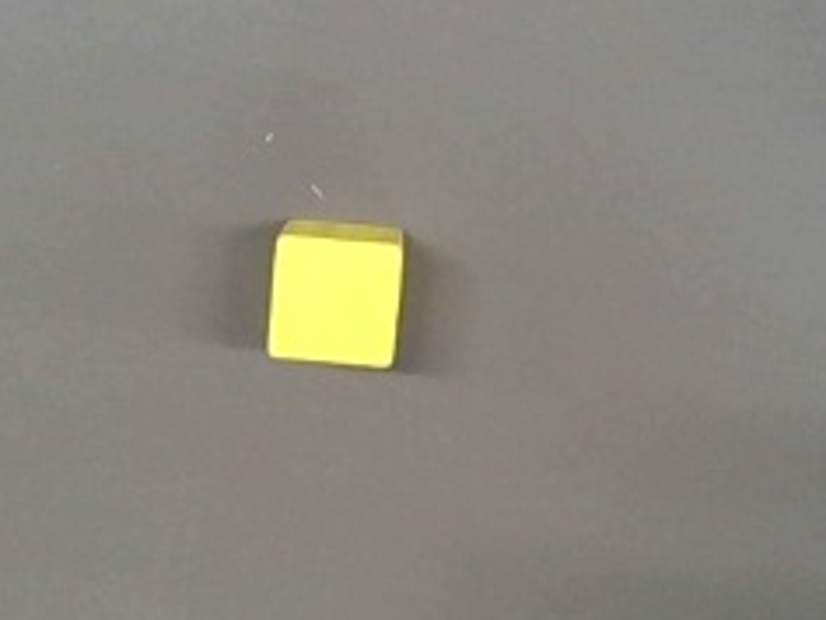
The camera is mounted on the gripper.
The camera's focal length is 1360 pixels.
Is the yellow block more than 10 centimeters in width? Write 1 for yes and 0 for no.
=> 0
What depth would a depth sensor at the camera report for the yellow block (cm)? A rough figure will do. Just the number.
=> 53
